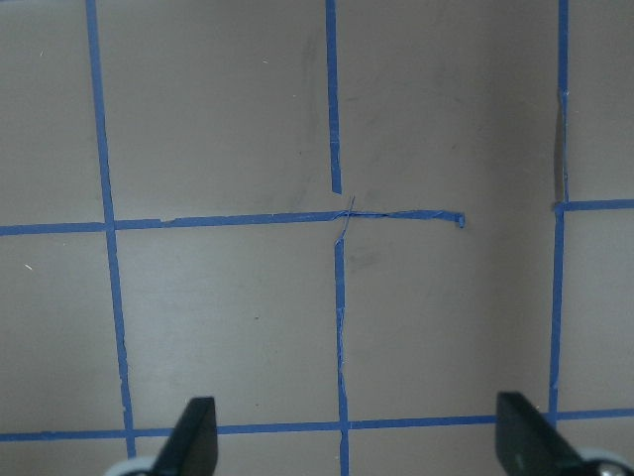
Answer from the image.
1. Quick one: depth of the spot at pixel 88,160? Measure in meters. Roughly is fine. Return JSON.
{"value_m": 0.48}
2. So how far away from us is the spot at pixel 332,144 in this picture? Measure in meters. Roughly is fine. Return JSON.
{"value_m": 0.47}
3. Measure how far the spot at pixel 373,291 and the spot at pixel 88,160 are from each other. Measure in meters. Roughly is fine. Return JSON.
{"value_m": 0.33}
